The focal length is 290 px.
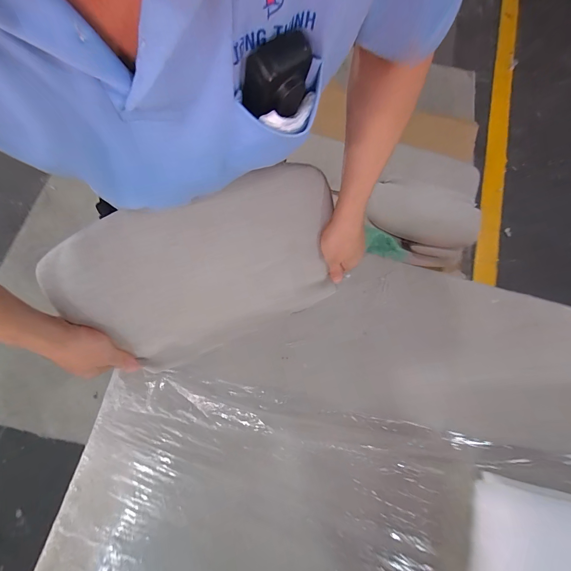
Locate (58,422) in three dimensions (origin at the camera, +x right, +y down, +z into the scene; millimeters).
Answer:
(-885, 535, 1114)

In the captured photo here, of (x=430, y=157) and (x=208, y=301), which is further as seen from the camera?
(x=430, y=157)

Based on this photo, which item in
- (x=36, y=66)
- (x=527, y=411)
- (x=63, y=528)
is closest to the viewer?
(x=36, y=66)

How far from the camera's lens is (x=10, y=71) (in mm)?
157

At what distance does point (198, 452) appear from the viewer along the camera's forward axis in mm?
454

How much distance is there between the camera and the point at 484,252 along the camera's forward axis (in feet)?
4.830

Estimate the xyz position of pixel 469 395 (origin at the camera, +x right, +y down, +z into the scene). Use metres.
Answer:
(0.325, 0.193, 0.505)

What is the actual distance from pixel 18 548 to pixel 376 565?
131.1 centimetres

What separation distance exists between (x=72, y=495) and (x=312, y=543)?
0.377m

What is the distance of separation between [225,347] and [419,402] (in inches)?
13.70

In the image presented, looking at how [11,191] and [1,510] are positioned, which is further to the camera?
[11,191]

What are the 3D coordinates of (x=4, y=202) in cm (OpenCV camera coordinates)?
(-139.1, -41.2, 141.8)

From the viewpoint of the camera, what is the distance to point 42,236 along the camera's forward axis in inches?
52.87

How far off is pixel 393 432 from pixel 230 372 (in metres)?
0.289

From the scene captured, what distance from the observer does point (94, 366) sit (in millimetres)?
417

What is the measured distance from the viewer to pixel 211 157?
264mm

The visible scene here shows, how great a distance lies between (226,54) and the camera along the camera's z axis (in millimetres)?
181

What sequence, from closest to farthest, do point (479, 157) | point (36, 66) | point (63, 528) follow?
point (36, 66) → point (63, 528) → point (479, 157)

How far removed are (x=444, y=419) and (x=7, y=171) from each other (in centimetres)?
210.4

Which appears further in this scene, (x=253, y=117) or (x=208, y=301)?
(x=208, y=301)

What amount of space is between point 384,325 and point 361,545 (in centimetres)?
34.0

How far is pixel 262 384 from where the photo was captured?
49.5cm

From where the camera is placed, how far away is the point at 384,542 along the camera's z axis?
0.432 metres
